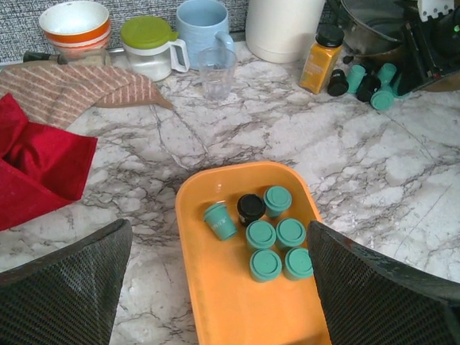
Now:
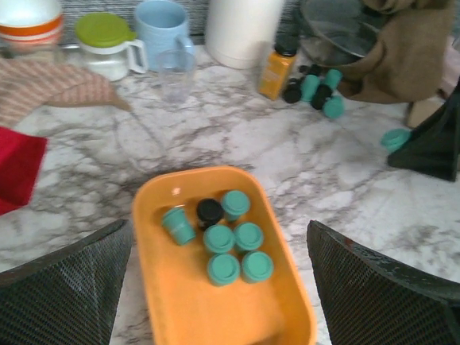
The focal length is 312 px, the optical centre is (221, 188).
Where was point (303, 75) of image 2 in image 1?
[348, 67]
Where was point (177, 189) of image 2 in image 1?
[219, 185]
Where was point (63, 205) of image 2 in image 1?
[111, 200]
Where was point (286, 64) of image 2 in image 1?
[330, 56]
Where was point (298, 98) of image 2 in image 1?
[343, 90]
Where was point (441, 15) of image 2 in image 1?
out of view
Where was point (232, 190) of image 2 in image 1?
[273, 186]
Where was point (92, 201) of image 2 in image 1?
[137, 197]
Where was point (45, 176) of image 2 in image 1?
[95, 174]
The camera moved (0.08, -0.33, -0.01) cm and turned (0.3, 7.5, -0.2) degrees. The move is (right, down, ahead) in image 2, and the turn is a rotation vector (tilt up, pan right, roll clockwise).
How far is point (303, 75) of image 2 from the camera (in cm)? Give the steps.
Same point in image 1: (348, 67)
Lens distortion: small
Without the rotation = (348, 67) rotated by (-0.3, -7.5, 0.2) degrees = (303, 74)
Disparity in y = 74 - 75 = -1 px, too small to triangulate
Estimated depth ≈ 62.6 cm
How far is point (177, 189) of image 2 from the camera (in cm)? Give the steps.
Same point in image 1: (219, 185)
Lens distortion: small
Without the rotation = (219, 185) rotated by (-0.3, -7.5, 0.2) degrees = (178, 187)
Disparity in y = 187 - 189 = -2 px, too small to triangulate
Estimated depth ≈ 40.4 cm
